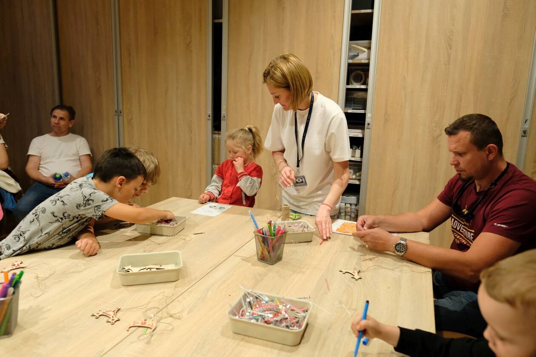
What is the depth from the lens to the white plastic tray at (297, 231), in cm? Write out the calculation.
Opposite edges: (276, 221), (312, 240)
Actual span across the view: about 18.8 cm
Apparent span = sqrt((312 - 276)^2 + (240 - 221)^2) = 41 px
Focal length: about 380 px
Distance = focal length * actual span / apparent span = 380 * 18.8 / 41 = 174.2 cm
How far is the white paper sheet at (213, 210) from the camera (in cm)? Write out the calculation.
Opposite edges: (190, 212), (231, 206)
Actual span across the view: about 24.3 cm
Apparent span = sqrt((231 - 190)^2 + (212 - 206)^2) = 41 px
Distance = focal length * actual span / apparent span = 380 * 24.3 / 41 = 225.2 cm
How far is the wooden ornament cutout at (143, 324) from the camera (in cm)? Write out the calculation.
Opposite edges: (128, 326), (156, 326)
Actual span across the view: about 7.8 cm
Apparent span = 156 - 128 = 28 px
Distance = focal length * actual span / apparent span = 380 * 7.8 / 28 = 105.9 cm
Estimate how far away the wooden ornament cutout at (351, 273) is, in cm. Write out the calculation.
Opposite edges: (338, 271), (360, 272)
Actual span across the view: about 8.1 cm
Apparent span = sqrt((360 - 338)^2 + (272 - 271)^2) = 22 px
Distance = focal length * actual span / apparent span = 380 * 8.1 / 22 = 139.9 cm
